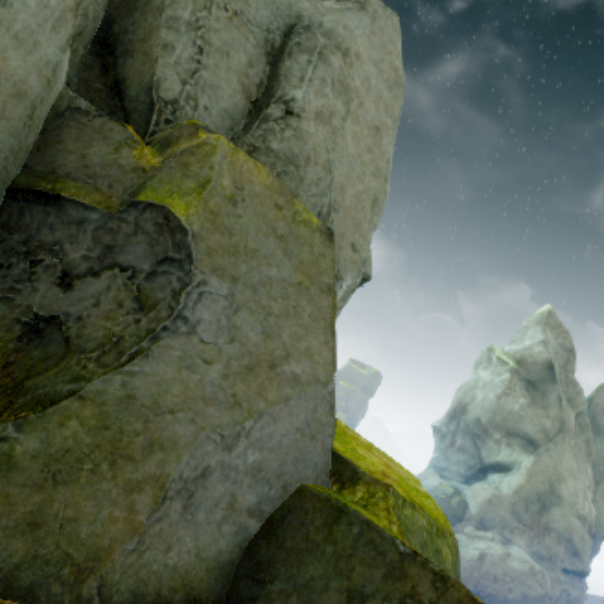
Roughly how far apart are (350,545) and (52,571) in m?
3.66

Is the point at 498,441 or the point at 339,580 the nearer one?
the point at 339,580

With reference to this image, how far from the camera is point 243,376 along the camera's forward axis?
8.24m

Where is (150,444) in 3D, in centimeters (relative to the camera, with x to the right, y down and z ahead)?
(-174, 167, 712)

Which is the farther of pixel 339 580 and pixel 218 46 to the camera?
pixel 218 46

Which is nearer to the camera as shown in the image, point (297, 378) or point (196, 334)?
point (196, 334)

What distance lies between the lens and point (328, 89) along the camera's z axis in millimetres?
14507

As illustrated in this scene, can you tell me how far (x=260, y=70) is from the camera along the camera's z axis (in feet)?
45.3

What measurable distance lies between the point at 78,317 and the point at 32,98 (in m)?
3.06

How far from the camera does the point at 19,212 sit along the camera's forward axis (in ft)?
28.0

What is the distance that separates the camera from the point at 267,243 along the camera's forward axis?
9.30 m

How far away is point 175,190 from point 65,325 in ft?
7.84

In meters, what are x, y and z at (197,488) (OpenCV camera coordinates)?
(-1.24, 2.30, 7.44)

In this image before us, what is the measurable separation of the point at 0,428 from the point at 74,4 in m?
5.80

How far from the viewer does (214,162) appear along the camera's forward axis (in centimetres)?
931

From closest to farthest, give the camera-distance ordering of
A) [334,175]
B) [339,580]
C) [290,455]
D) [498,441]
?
1. [339,580]
2. [290,455]
3. [334,175]
4. [498,441]

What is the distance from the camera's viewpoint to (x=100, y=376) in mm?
7271

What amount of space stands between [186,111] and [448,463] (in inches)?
2030

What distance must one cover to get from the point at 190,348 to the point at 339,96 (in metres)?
9.47

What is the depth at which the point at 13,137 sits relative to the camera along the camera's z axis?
824cm

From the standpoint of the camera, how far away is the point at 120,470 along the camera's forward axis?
22.4ft

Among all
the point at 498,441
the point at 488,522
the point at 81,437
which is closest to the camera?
the point at 81,437

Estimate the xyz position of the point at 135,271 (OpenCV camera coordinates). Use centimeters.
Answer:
(-222, -41, 826)
